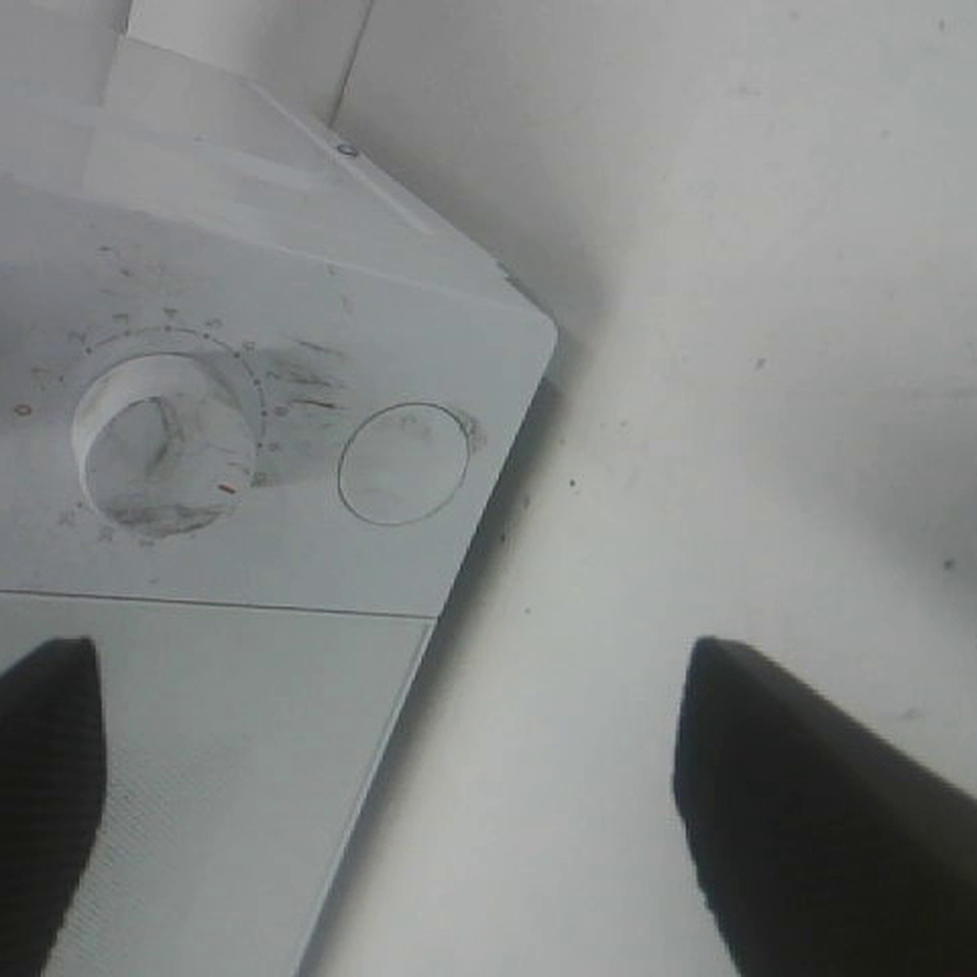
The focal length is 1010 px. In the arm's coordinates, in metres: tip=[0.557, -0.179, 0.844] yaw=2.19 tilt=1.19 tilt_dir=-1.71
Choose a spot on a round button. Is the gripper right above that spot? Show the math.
Round button: pixel (404, 463)
Where the gripper would land: (939, 741)
Gap right in the image ≈ -0.101 m
Gap up in the image ≈ 0.071 m
Image right, in the arm's axes = (cos(yaw), sin(yaw)) = (cos(2.19), sin(2.19)) = (-0.580, 0.814)
Image up, in the arm's axes = (-sin(yaw), cos(yaw)) = (-0.814, -0.580)
Move = gap right · image right + gap up · image up = -0.101 · (-0.580, 0.814) + 0.071 · (-0.814, -0.580) = (0.001, -0.123) m
Goal = tip + move = (0.557, -0.179) + (0.001, -0.123) = (0.558, -0.302) m
Distance to move = √(0.001² + (-0.123)²) = 0.123 m
Lined up (within 0.02 m)? 0.123 ≥ 0.02, so no
